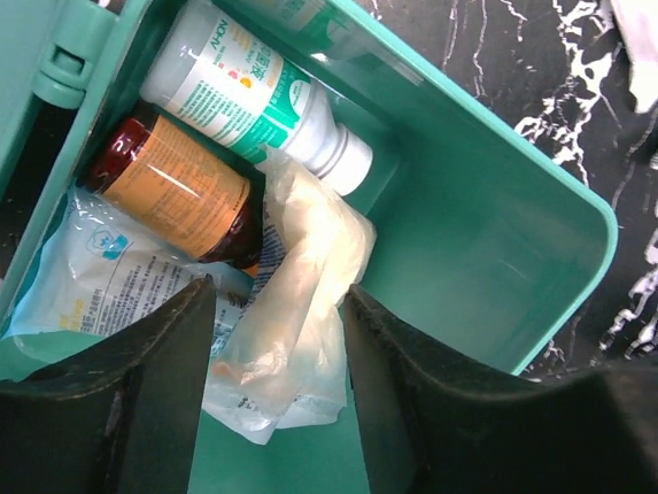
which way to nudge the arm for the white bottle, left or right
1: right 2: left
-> 2
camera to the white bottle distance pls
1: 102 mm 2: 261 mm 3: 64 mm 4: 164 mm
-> 4
